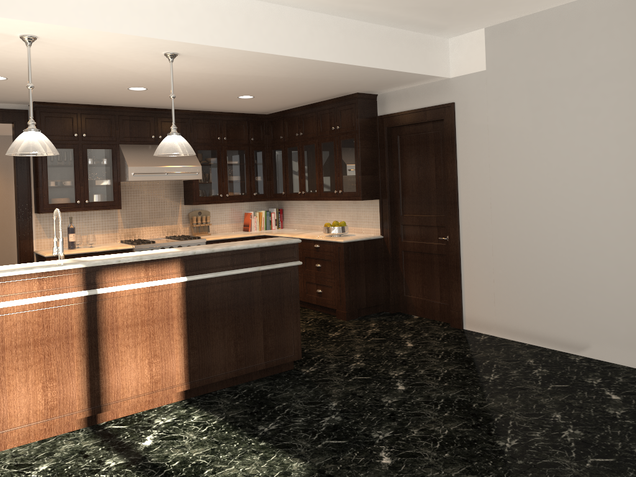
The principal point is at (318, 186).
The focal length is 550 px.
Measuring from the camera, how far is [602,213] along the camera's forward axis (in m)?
4.48

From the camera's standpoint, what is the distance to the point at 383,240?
21.4 feet

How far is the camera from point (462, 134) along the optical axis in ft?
18.3

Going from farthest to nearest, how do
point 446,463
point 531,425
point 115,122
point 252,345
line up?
point 115,122, point 252,345, point 531,425, point 446,463

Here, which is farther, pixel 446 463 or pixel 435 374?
pixel 435 374

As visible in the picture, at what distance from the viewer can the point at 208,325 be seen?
4075 millimetres

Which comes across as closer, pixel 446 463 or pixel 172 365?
pixel 446 463

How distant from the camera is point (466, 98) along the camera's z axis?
552 centimetres

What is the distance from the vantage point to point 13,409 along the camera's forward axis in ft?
10.8

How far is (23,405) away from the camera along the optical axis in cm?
333

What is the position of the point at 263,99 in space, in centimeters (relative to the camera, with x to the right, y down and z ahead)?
(-66, -105, 660)

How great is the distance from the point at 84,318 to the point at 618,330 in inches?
159

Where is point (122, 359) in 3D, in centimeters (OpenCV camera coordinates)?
(-131, 117, 369)

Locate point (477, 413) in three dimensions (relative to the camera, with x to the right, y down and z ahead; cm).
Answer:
(105, 148, 359)

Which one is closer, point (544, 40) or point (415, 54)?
point (544, 40)

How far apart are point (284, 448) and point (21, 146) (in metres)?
2.48

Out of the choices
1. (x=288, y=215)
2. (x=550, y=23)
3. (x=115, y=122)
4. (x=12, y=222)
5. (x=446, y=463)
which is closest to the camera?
(x=446, y=463)

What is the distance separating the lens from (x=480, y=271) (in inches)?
215

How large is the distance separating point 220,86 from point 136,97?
3.74ft

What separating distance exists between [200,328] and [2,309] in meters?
1.32

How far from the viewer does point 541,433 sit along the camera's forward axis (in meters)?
3.28

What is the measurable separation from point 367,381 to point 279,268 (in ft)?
3.66

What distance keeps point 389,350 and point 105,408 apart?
8.15 feet
